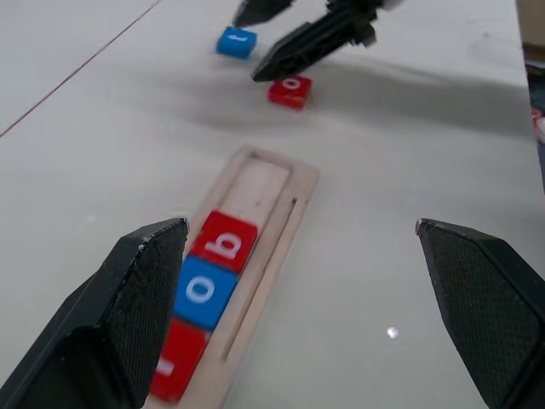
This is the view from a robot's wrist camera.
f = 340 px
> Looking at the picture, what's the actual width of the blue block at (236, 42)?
3.1cm.
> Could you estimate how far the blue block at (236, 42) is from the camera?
28.9cm.
